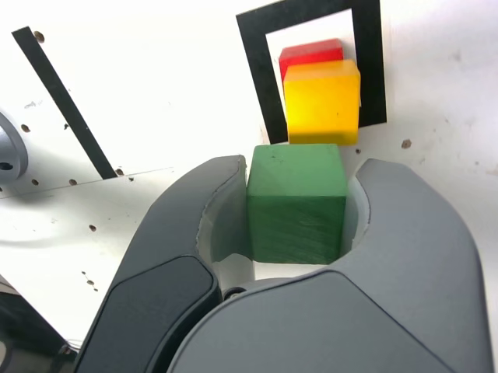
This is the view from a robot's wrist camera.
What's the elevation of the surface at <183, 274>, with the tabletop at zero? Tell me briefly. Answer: Measured up from the tabletop, the surface at <183, 274> is at 204 millimetres.
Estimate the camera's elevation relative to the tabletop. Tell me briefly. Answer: The camera is 249 millimetres above the tabletop.
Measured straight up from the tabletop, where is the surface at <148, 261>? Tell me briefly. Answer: Measured up from the tabletop, the surface at <148, 261> is at 201 millimetres.
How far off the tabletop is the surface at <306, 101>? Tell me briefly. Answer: Measured up from the tabletop, the surface at <306, 101> is at 82 millimetres.
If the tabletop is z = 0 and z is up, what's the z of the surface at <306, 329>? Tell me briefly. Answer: Measured up from the tabletop, the surface at <306, 329> is at 217 millimetres.
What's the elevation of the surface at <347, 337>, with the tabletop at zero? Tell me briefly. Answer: The surface at <347, 337> is 217 millimetres above the tabletop.
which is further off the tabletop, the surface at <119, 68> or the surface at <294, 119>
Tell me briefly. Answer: The one that's higher is the surface at <294, 119>.
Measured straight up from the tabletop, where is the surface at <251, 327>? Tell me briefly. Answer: The surface at <251, 327> is 217 millimetres above the tabletop.
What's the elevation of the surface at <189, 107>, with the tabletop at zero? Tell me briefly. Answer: Measured up from the tabletop, the surface at <189, 107> is at 0 millimetres.
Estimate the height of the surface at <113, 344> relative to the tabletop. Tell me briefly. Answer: Measured up from the tabletop, the surface at <113, 344> is at 221 millimetres.
